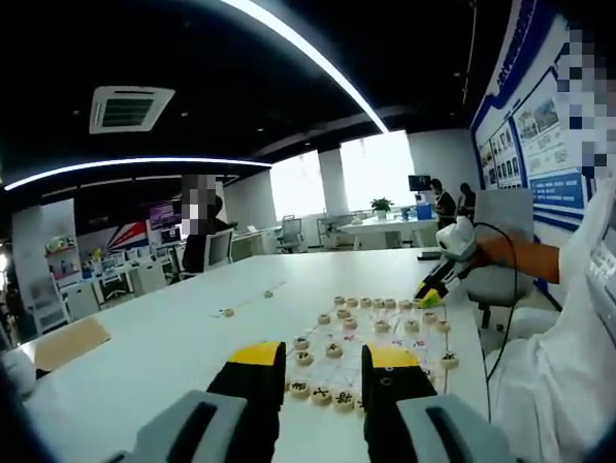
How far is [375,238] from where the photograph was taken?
3.011 metres

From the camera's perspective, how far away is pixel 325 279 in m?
0.700

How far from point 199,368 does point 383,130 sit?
4846 millimetres

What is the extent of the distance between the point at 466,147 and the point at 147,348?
5.295 meters

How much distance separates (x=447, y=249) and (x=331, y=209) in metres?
4.912

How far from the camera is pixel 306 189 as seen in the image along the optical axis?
18.336ft

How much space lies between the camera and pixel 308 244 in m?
5.266

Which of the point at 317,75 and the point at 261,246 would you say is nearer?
the point at 317,75

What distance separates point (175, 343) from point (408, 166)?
4.890 meters

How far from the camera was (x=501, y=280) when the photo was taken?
76.9 cm

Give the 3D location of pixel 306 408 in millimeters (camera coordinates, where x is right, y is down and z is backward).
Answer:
(-3, 205, -193)

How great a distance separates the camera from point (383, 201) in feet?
10.592

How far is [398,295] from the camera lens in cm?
47.6

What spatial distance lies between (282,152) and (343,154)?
1.664 meters

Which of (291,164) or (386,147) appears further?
(291,164)

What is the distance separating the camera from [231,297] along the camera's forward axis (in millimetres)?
651

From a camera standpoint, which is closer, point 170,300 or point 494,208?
point 170,300

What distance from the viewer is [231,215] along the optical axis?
6.830m

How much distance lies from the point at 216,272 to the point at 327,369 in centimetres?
94.2

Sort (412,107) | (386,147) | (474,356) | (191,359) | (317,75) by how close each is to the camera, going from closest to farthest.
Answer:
(474,356) → (191,359) → (317,75) → (412,107) → (386,147)

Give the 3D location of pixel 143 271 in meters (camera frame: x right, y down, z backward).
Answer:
(-2.243, 0.493, -2.322)

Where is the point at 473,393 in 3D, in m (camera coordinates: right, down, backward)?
(0.186, 0.179, -0.140)

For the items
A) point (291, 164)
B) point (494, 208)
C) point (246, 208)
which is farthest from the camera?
point (246, 208)
